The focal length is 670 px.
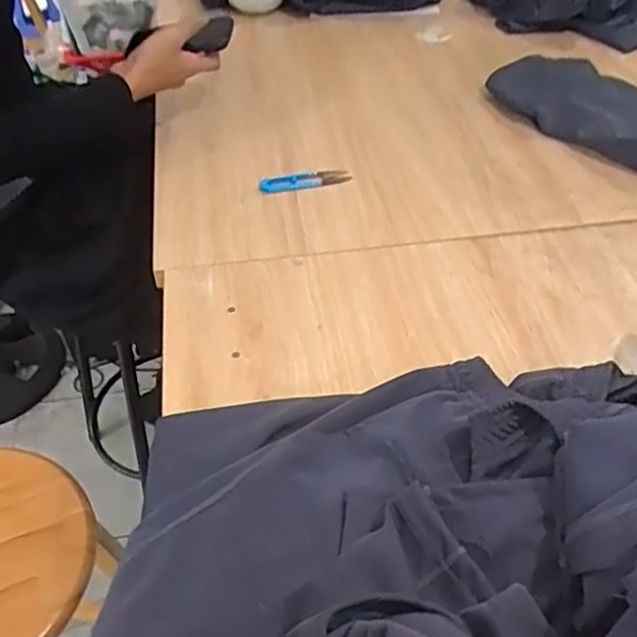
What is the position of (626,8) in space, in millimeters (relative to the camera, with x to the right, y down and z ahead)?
(522, -524, 1157)

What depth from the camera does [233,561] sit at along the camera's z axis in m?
0.483

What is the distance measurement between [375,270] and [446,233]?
4.41 inches

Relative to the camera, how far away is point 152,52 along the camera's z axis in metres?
0.821

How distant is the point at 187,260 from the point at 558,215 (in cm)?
45.0

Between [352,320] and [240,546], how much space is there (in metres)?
0.276

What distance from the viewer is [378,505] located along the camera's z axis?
1.590 ft

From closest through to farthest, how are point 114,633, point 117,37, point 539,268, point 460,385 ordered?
point 114,633
point 460,385
point 539,268
point 117,37

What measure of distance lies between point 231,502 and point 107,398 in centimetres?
113.8

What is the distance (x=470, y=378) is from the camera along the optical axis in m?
0.582

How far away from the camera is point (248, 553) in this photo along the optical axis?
0.487m

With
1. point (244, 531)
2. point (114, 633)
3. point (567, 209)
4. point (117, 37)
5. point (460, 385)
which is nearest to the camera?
point (114, 633)

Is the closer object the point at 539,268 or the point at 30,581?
the point at 30,581

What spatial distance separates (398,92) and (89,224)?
506mm

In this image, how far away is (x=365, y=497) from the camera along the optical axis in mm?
503

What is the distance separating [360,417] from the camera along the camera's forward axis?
578mm

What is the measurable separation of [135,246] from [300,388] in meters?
0.425

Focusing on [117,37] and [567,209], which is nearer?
[567,209]

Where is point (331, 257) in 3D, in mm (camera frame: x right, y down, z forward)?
(15, -69, 776)

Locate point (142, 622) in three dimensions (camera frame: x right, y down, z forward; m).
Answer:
(-0.121, 0.209, 0.453)

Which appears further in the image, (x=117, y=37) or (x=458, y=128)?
(x=117, y=37)

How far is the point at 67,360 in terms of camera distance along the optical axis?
65.27 inches

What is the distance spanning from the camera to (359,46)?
1.166 m
